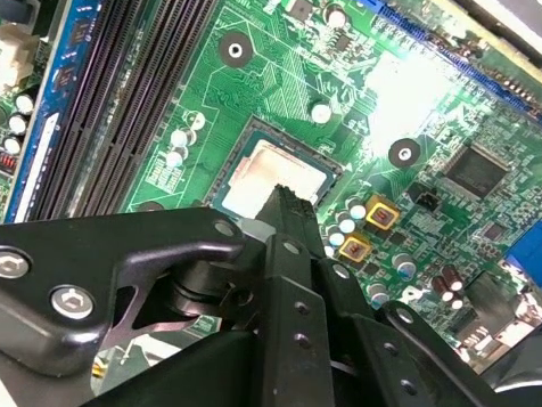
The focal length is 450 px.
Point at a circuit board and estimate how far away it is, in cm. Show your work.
Location: (485, 169)
Opposite edges: (189, 74), (522, 234)
Size in the image = √((522 - 189)² + (234 - 74)²) = 369 px
Physical size ≈ 15.3 cm
Distance from the camera = focal length × physical size / size in the image = 450 × 15.3 / 369 = 18.7 cm
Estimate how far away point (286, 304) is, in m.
0.091
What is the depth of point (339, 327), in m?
0.104
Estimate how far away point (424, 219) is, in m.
0.191
